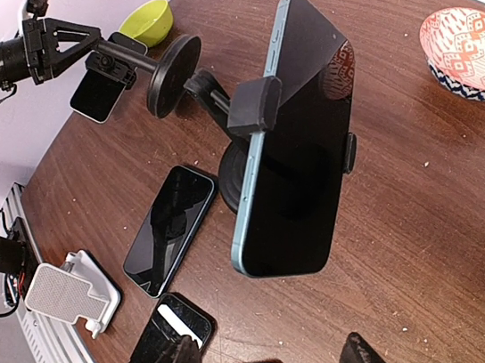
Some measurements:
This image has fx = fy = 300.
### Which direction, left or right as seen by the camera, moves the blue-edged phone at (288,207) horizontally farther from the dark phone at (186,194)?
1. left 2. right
2

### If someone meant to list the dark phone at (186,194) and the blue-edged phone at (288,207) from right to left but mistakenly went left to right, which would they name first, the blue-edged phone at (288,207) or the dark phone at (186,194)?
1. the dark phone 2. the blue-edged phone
1

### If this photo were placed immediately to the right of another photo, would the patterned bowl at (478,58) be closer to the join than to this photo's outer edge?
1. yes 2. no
2

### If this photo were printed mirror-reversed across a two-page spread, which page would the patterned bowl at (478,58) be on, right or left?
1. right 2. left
2

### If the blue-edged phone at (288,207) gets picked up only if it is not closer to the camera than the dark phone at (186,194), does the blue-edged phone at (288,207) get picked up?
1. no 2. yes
1

